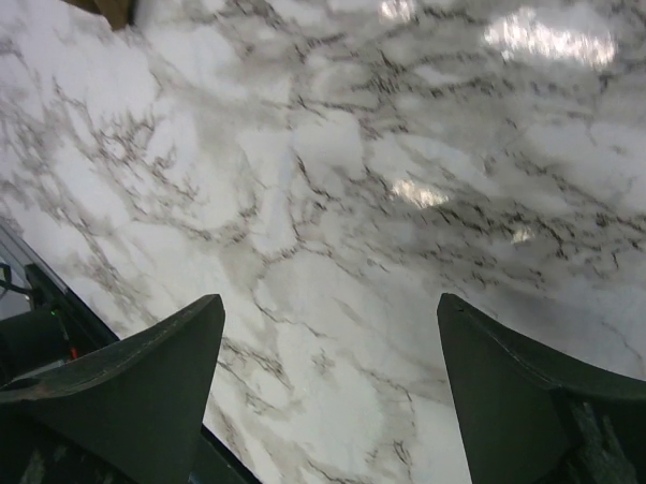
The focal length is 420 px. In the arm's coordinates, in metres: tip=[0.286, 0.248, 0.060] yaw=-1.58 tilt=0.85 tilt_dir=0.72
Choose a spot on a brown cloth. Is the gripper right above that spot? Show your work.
Brown cloth: at (120, 13)
Where the gripper would land: (400, 267)
Gap right in the picture ≈ -0.180 m
Gap up in the picture ≈ 0.128 m
Picture right, in the arm's axes = (cos(yaw), sin(yaw)) = (cos(-1.58), sin(-1.58)) = (-0.009, -1.000)
Picture up, in the arm's axes = (-sin(yaw), cos(yaw)) = (1.000, -0.009)
Move = gap right × picture right + gap up × picture up = -0.180 × (-0.009, -1.000) + 0.128 × (1.000, -0.009) = (0.130, 0.179) m
Goal = tip + move = (0.286, 0.248) + (0.130, 0.179) = (0.416, 0.427) m
Distance to move = √(0.130² + 0.179²) = 0.221 m
Lined up (within 0.02 m)? 0.221 ≥ 0.02, so no
